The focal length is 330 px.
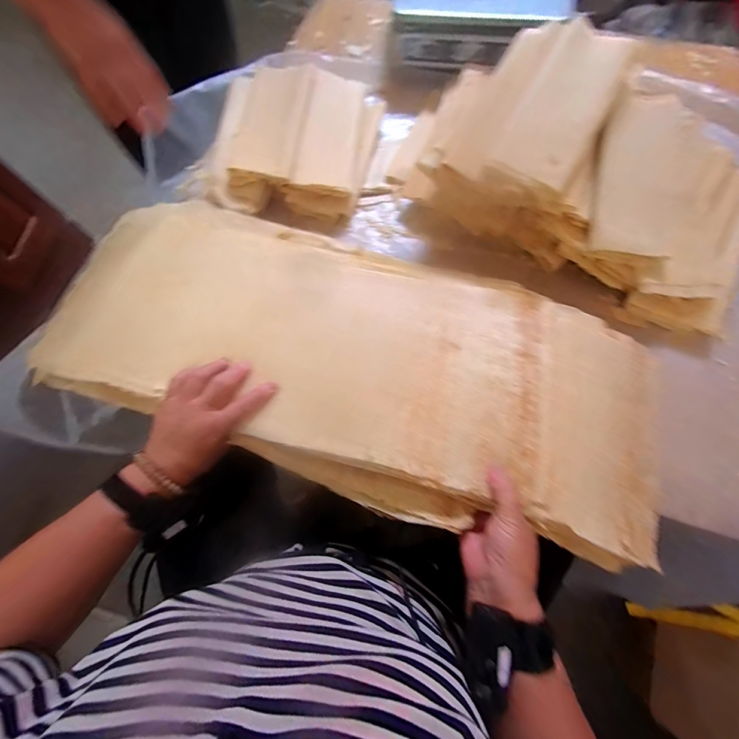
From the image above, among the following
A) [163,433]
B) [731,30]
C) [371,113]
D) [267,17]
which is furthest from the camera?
[267,17]

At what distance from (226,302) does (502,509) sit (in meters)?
0.426

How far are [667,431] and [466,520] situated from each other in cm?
29.4

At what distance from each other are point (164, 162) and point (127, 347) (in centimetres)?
40.9

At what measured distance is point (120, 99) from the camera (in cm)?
46.2

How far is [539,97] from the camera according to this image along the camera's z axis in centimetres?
44.5

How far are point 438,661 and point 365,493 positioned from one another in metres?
0.167

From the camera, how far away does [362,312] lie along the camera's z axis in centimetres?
44.7

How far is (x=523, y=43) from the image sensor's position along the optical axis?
1.547 feet

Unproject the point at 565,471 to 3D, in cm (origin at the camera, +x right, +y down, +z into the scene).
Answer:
(22.1, 11.4, 37.6)

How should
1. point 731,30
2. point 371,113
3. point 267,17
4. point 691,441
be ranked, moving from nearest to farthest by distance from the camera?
point 691,441 < point 371,113 < point 731,30 < point 267,17

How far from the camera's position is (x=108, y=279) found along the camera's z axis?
511 millimetres

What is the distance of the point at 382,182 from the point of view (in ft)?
1.949

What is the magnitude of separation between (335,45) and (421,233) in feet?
1.851

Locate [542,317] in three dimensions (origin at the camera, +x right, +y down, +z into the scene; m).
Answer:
(0.231, -0.070, 0.446)

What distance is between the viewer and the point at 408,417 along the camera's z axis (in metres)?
0.396

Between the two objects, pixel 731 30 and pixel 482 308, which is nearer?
pixel 482 308

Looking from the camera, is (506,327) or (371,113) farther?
(371,113)

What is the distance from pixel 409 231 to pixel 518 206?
17.7 cm

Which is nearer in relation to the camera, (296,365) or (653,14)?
(296,365)

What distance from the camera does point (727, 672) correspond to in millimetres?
505

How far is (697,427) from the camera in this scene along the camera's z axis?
433 millimetres

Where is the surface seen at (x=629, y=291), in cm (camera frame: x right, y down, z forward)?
(37.2, -11.1, 48.0)
